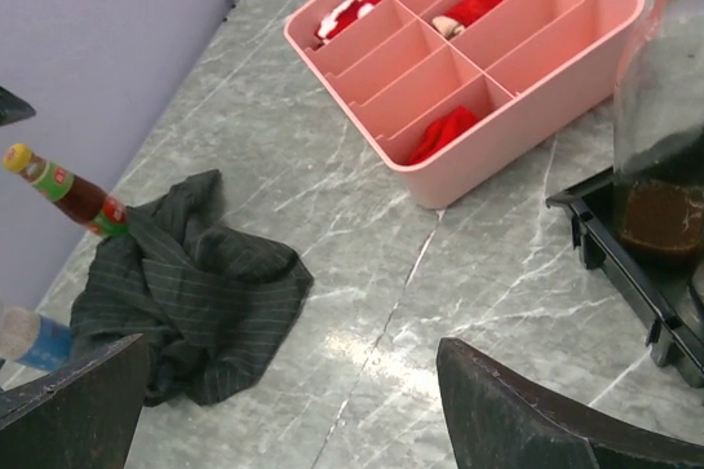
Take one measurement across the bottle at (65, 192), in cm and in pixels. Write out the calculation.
Real span ≈ 4.2 cm
Edge pixels: (57, 207), (75, 176)
Span in pixels = √((75 - 57)² + (207 - 176)²) = 36 px
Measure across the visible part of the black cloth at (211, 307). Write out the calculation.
Real span ≈ 21.0 cm
Edge pixels: (110, 237), (275, 352)
Span in pixels = √((275 - 110)² + (352 - 237)²) = 201 px
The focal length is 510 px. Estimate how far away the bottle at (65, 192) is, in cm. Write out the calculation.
Distance from the camera = focal length · real span / span in pixels = 510 · 4.2 / 36 = 59.5 cm
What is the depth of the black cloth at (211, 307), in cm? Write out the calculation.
Distance from the camera = focal length · real span / span in pixels = 510 · 21.0 / 201 = 53.3 cm
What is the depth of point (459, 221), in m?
0.478
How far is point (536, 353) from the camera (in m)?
0.399
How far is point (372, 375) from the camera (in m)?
0.455
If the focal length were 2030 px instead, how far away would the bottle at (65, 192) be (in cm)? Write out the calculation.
Distance from the camera = focal length · real span / span in pixels = 2030 · 4.2 / 36 = 236.8 cm
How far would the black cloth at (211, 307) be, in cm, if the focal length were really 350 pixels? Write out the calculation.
Distance from the camera = focal length · real span / span in pixels = 350 · 21.0 / 201 = 36.6 cm
